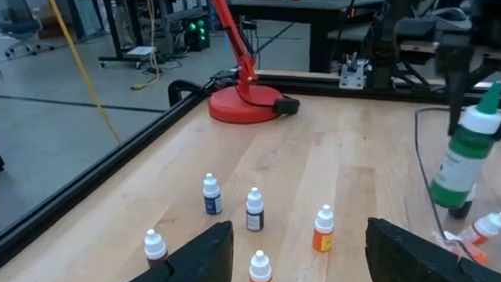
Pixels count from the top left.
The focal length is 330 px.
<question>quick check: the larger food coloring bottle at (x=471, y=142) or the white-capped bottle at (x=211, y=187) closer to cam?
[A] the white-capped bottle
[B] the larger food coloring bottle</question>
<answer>[B]</answer>
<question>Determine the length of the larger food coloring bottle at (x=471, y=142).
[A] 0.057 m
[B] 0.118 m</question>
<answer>[B]</answer>
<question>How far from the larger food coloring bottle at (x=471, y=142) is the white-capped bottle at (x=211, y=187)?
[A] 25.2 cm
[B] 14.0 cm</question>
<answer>[A]</answer>
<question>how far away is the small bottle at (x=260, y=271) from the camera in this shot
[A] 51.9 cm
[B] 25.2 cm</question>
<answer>[B]</answer>
